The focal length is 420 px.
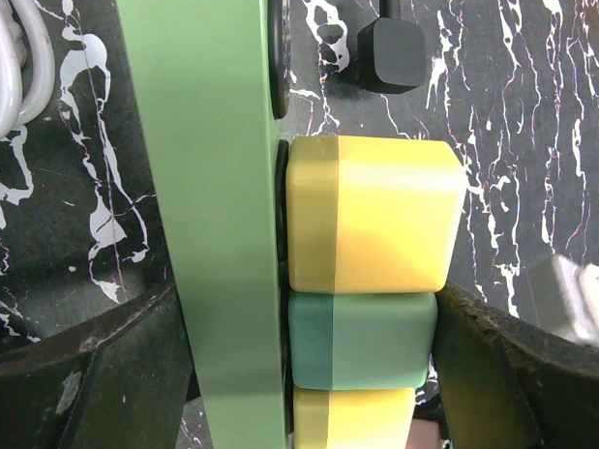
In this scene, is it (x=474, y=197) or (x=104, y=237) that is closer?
(x=104, y=237)

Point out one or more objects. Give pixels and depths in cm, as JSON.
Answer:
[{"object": "seated teal plug", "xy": [362, 340], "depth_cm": 12.0}, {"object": "green power strip", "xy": [207, 183], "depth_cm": 9.4}, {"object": "yellow plug", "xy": [372, 217], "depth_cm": 10.1}]

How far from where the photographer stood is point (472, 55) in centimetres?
29.2

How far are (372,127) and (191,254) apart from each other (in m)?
0.184

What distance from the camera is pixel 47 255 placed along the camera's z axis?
18.7 cm

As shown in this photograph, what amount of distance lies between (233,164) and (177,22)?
0.095 ft

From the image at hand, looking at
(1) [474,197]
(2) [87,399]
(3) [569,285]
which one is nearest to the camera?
(2) [87,399]

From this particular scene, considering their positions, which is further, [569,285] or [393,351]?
[569,285]

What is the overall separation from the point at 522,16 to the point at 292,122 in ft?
0.713

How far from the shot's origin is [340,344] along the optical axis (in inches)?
4.75

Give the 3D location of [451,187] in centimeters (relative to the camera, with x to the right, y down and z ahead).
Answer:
(3.7, -0.9, 9.9)

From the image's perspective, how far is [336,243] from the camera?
105 millimetres

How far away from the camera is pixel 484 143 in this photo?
309mm

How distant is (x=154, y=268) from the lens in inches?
8.23

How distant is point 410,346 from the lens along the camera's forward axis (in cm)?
12.0

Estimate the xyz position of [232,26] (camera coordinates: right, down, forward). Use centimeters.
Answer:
(-1.2, -3.7, 7.9)

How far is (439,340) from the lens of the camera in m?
0.117

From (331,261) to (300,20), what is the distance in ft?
0.558
